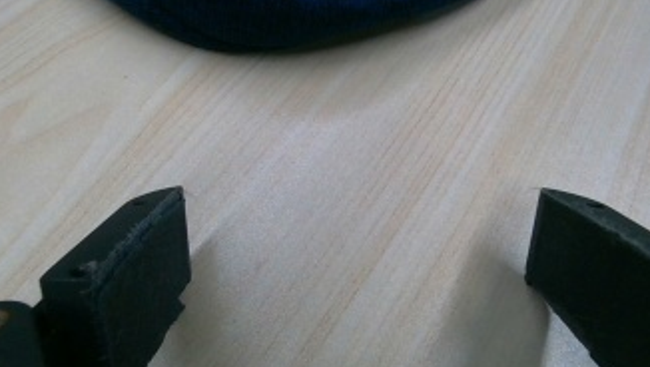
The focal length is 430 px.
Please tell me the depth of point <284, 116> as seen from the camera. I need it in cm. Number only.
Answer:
12.8
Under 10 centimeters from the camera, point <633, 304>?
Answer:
yes
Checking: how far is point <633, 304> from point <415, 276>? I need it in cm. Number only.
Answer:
4.7
